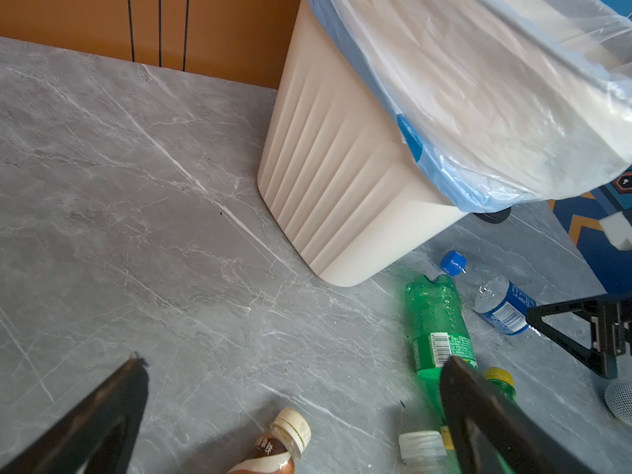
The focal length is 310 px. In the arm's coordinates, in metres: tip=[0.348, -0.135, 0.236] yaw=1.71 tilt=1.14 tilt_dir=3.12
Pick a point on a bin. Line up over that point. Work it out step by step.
Bin: at (341, 198)
Spot straight below the gripper: (202, 423)
Gap right in the image ≈ 0.079 m
Gap up in the image ≈ 0.151 m
Image right, in the arm's axes = (cos(yaw), sin(yaw)) = (cos(1.71), sin(1.71)) = (-0.139, 0.990)
Image up, in the arm's axes = (-sin(yaw), cos(yaw)) = (-0.990, -0.139)
Move = gap right * image right + gap up * image up = 0.079 * (-0.139, 0.990) + 0.151 * (-0.990, -0.139) = (-0.160, 0.057) m
New position = tip + move = (0.348, -0.135) + (-0.160, 0.057) = (0.188, -0.078) m
Length of the move = sqrt((-0.160)^2 + 0.057^2) = 0.170 m
Lined up before the move (within 0.02 m)? 0.170 >= 0.02, so no
